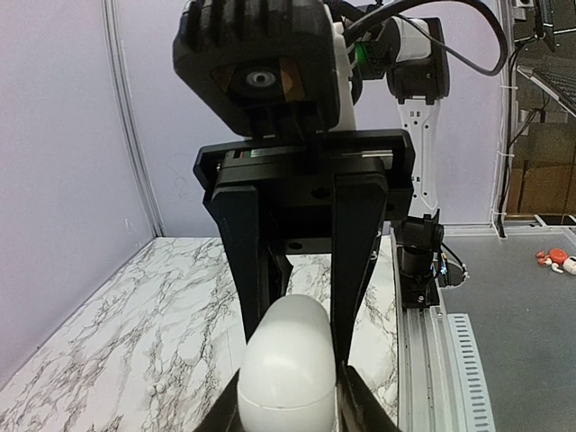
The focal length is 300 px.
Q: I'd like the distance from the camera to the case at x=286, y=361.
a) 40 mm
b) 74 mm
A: b
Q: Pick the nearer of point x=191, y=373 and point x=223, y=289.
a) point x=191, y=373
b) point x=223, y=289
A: a
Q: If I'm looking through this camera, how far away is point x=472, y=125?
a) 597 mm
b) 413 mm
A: a
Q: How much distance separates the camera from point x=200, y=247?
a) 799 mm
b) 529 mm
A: a
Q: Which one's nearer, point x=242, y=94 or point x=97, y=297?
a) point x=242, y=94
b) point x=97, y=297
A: a
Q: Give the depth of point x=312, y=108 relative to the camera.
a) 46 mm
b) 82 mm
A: b
